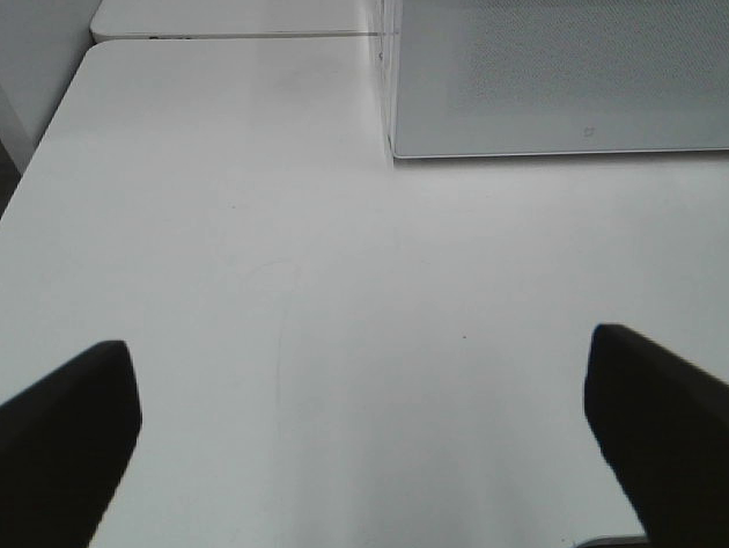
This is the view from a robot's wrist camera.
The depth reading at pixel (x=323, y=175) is 0.536 meters.
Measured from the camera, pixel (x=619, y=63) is 0.467 meters away.
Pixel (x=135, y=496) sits 0.358 meters from the camera.
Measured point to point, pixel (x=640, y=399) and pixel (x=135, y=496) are 0.336 meters apart.
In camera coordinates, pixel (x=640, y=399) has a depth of 0.103 meters.
